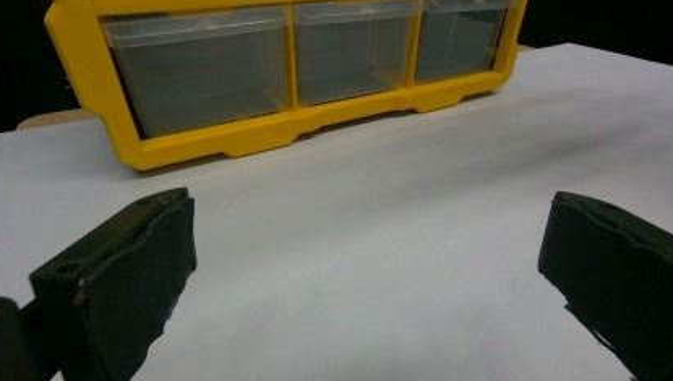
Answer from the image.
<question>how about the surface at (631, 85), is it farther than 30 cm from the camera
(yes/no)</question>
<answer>Yes</answer>
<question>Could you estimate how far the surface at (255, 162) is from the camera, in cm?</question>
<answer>Roughly 27.7 cm</answer>
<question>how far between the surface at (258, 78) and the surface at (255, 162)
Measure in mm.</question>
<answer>Roughly 65 mm</answer>
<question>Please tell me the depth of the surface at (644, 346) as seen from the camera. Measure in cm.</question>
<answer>Roughly 6.2 cm</answer>
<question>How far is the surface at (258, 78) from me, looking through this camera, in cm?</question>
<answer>Roughly 27.2 cm</answer>
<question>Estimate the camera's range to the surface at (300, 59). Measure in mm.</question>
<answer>Roughly 279 mm</answer>
